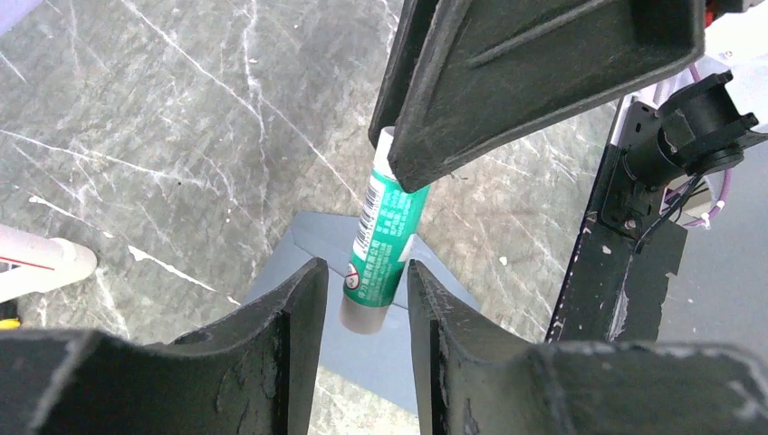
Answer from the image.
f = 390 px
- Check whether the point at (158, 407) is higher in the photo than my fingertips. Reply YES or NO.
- NO
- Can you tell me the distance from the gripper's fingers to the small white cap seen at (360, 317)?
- 21 mm
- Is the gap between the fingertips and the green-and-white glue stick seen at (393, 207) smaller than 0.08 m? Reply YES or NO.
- YES
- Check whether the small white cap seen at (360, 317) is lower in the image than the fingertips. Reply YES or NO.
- YES
